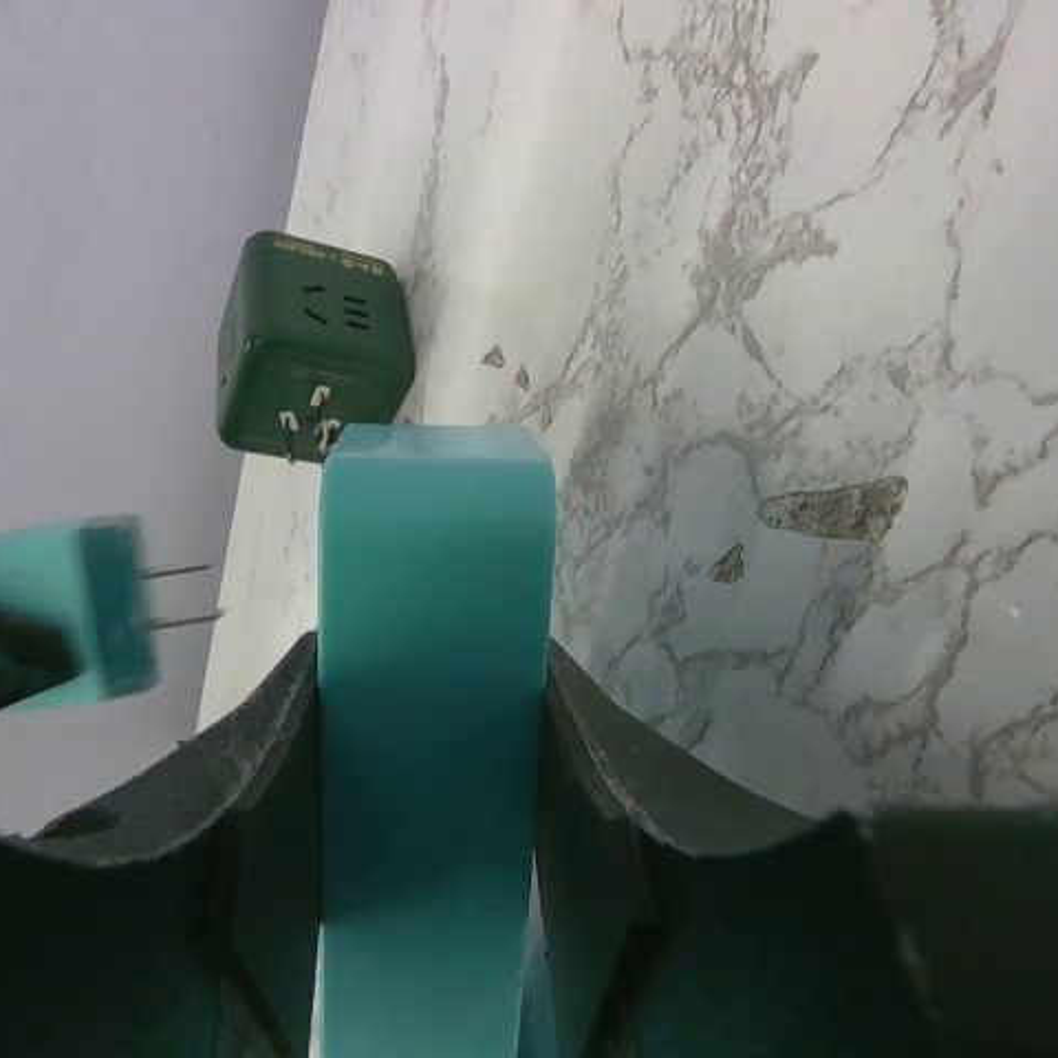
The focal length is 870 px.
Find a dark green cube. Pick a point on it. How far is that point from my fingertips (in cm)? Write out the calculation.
Where the fingertips would meet: pixel (434, 652), depth ~ 14.9 cm
Dark green cube: pixel (314, 314), depth ~ 27.9 cm
Forward = object depth - fingertip depth = 27.9 - 14.9 = 13.0 cm
Right of the fingertips ~ -4.1 cm
Down from the fingertips ~ -9.1 cm
Total distance = sqrt(forward**2 + right**2 + down**2) = sqrt(13.0**2 + (-4.1)**2 + (-9.1)**2) = 16.4 cm
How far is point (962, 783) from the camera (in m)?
0.102
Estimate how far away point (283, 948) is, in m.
0.092
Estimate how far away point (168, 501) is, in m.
0.606
